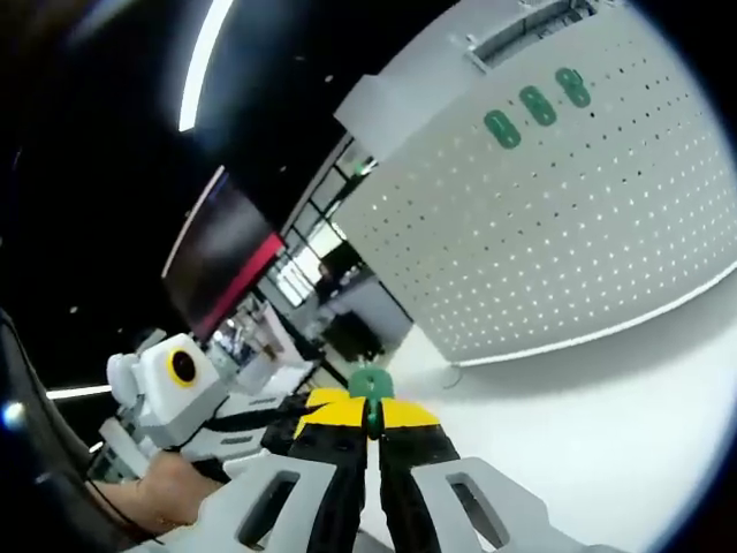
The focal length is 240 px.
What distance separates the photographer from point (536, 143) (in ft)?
0.585

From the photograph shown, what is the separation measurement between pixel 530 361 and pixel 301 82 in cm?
285.7

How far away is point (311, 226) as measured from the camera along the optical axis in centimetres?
486.6

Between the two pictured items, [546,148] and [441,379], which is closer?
[546,148]

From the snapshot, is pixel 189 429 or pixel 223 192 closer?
pixel 189 429

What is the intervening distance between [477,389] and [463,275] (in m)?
0.203

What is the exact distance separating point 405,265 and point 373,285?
7.045 ft

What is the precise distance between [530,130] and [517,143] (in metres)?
0.022

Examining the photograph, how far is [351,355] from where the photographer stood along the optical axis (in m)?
2.699

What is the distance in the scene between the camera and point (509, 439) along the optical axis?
0.240 m

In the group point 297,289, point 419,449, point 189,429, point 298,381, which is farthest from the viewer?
point 297,289

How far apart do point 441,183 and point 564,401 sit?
32.6cm

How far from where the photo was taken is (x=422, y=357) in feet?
1.884

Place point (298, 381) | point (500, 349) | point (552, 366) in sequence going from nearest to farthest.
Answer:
point (552, 366) → point (500, 349) → point (298, 381)

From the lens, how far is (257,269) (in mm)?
647

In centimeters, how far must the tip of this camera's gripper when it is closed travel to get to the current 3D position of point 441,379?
37.7

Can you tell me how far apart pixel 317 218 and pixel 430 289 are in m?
4.674

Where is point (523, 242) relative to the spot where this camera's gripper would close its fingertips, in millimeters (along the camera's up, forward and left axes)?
(107, 125, -170)

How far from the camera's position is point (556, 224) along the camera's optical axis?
0.214 metres

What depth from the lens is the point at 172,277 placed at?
0.714 meters

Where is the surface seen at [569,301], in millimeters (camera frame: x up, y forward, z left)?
(-22, 251, -265)

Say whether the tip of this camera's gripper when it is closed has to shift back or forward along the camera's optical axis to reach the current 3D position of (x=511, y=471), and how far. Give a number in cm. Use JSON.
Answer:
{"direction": "forward", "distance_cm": 6.7}

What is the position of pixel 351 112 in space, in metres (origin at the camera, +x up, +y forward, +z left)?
(2.103, 2.429, 0.259)

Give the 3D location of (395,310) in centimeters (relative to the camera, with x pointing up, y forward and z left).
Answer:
(-26.9, 257.8, -23.8)

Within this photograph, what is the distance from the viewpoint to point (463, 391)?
38.4cm

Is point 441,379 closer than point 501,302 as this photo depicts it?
No

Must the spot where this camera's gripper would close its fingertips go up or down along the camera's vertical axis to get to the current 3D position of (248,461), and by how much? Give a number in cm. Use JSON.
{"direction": "down", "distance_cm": 3.9}
